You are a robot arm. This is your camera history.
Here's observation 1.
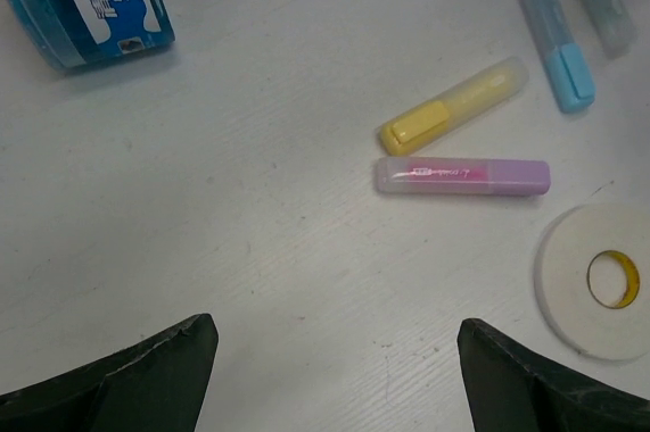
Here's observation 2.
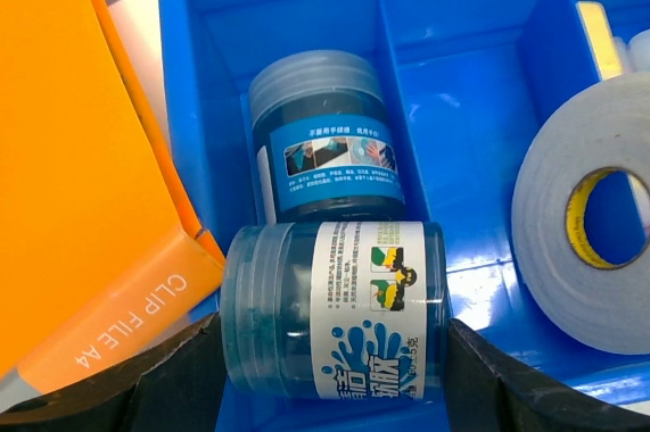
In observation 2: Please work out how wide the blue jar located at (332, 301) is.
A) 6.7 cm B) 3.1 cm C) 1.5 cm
A) 6.7 cm
